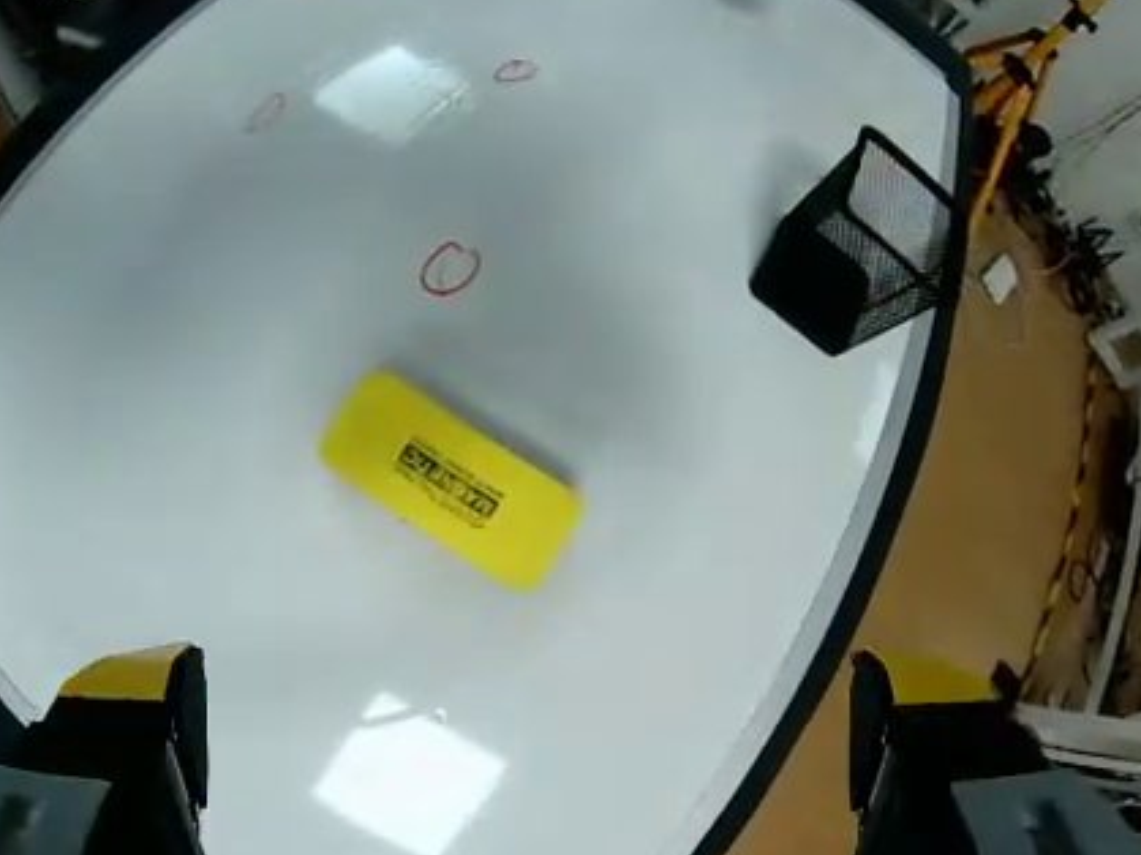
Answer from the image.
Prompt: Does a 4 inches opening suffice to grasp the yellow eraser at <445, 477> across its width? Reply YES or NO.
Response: YES

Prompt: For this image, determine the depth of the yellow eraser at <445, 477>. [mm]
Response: about 234 millimetres

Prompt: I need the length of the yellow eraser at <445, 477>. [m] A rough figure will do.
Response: about 0.11 metres

